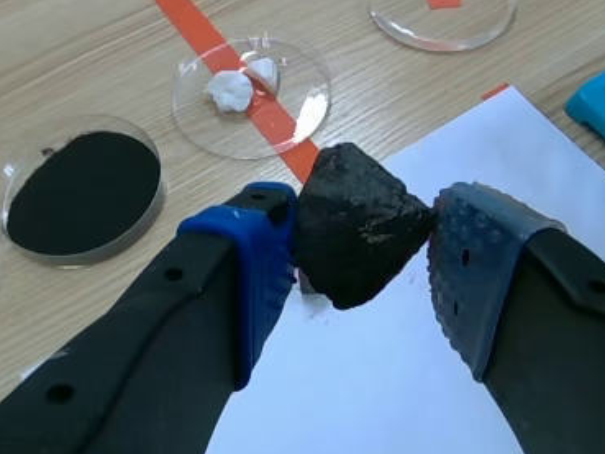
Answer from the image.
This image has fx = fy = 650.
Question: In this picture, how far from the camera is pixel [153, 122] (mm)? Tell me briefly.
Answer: In this image, the depth of pixel [153, 122] is roughly 365 mm.

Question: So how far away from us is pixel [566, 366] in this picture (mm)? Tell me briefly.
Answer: The depth of pixel [566, 366] is 101 mm.

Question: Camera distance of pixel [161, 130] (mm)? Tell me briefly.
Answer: Pixel [161, 130] lies at roughly 362 mm from the camera.

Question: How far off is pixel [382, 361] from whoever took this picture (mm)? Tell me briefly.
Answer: Seen from the camera, pixel [382, 361] lies at a depth of 291 mm.

